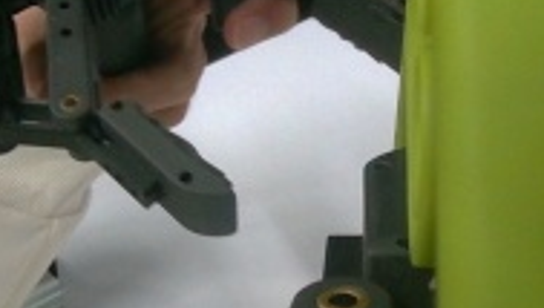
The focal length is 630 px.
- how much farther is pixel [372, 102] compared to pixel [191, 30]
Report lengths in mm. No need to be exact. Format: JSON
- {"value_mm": 255}
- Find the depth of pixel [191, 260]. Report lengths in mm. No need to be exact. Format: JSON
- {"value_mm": 417}
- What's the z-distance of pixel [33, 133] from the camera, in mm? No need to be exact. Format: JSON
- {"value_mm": 173}
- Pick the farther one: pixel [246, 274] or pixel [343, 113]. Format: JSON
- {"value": "pixel [343, 113]"}
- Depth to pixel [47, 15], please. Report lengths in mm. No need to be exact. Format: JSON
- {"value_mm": 178}
